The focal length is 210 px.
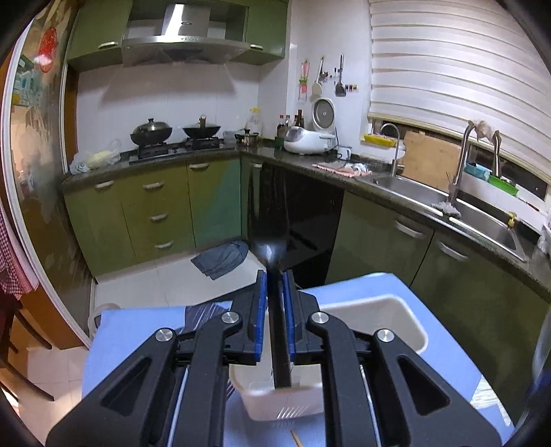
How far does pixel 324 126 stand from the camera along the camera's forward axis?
4.518 feet

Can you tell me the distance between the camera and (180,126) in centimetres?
157.8

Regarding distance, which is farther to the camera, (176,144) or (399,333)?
(176,144)

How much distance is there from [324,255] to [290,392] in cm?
97.2

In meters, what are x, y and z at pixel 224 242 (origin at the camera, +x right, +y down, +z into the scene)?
(-0.421, 0.144, 1.752)

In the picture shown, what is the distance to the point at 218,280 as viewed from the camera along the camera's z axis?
4.640 feet

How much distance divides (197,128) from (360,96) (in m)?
1.153

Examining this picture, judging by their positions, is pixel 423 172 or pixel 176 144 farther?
pixel 176 144

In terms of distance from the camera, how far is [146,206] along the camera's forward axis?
120.0cm

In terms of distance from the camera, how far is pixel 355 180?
82.9cm

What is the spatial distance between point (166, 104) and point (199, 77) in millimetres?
384

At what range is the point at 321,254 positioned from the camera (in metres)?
1.052

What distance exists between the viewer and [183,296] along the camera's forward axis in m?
1.241

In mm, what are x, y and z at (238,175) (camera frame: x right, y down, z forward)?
(-260, -368, 1526)

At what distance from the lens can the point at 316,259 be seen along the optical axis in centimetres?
108.8

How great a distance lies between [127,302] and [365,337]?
1504 mm

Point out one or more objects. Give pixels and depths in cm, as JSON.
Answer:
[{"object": "stove", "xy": [172, 148], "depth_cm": 134.8}, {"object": "sink", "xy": [413, 189], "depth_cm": 81.8}, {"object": "grey cloth", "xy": [224, 258], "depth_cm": 162.9}, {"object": "black fork", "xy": [279, 344], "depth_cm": 9.4}, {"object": "open white container", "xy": [378, 309], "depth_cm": 15.7}]

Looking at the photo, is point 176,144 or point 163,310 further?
point 176,144
